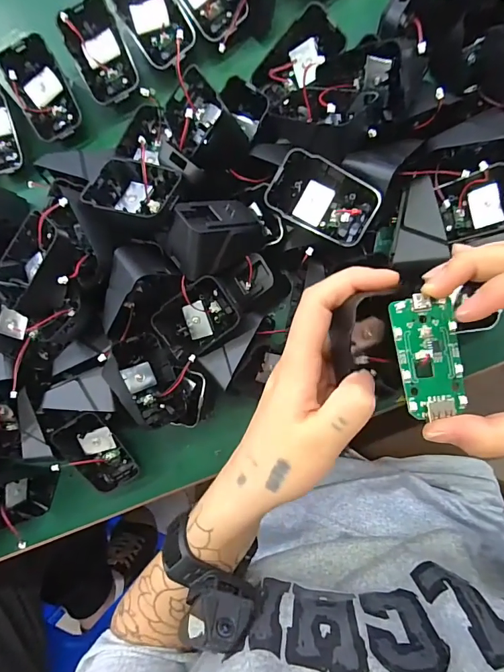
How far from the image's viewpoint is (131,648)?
284mm

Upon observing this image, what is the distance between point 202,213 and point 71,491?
0.274 m

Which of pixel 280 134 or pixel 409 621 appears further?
pixel 280 134

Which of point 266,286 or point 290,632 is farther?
point 266,286

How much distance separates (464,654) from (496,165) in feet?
1.007

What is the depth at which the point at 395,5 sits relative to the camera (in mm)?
275

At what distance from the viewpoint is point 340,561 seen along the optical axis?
311mm

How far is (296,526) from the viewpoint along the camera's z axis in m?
0.347

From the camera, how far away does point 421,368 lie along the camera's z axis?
0.197m

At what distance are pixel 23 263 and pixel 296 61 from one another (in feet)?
0.862

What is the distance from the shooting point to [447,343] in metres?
0.201

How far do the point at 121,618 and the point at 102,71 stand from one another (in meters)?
0.446

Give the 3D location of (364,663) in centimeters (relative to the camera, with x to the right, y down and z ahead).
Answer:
(5.9, 17.2, 19.4)

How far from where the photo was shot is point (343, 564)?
309mm

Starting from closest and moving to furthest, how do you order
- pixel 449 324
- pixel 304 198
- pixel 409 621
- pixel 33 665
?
pixel 449 324 → pixel 409 621 → pixel 304 198 → pixel 33 665

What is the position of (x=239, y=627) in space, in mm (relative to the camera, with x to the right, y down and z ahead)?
(-7, 173, 222)

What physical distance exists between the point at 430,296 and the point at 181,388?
0.198 meters

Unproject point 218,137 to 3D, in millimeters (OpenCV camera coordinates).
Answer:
(-22, -134, 292)

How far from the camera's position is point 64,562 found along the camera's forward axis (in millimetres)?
661

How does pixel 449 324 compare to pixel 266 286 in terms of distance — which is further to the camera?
pixel 266 286

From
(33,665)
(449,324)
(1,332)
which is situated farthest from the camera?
(33,665)

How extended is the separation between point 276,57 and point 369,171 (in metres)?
0.129

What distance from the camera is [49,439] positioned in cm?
31.7
